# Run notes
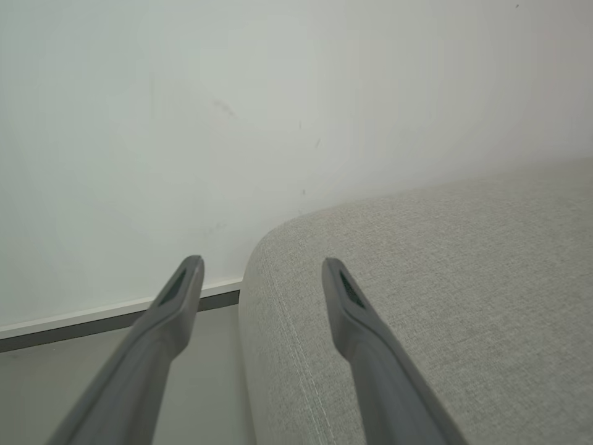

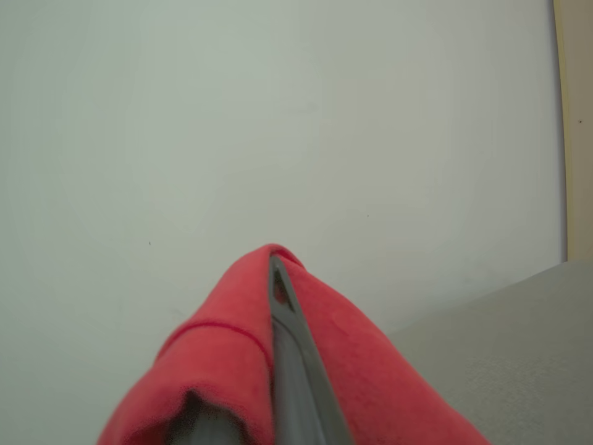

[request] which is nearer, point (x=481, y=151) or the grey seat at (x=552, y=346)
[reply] The grey seat at (x=552, y=346) is nearer the lens.
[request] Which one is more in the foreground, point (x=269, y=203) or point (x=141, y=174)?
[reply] The closer one is point (x=141, y=174).
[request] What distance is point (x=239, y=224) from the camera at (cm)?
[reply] It's about 69.5 cm away.
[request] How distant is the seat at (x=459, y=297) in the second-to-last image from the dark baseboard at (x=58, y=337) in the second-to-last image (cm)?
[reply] approx 76.8 cm
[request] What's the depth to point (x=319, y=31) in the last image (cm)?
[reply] 75.2 cm.
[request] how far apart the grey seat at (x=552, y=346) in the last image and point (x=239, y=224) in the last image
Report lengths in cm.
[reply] Close to 58.1 cm.
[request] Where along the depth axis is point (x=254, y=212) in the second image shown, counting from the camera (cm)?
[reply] That's 70.8 cm.
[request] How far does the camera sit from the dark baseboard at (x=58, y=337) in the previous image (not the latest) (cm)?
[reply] Maybe 59.1 cm.
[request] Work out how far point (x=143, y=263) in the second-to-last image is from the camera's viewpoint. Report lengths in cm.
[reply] Roughly 58.0 cm.
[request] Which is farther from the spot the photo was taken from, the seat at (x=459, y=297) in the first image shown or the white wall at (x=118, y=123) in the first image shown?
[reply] The white wall is the more distant one.
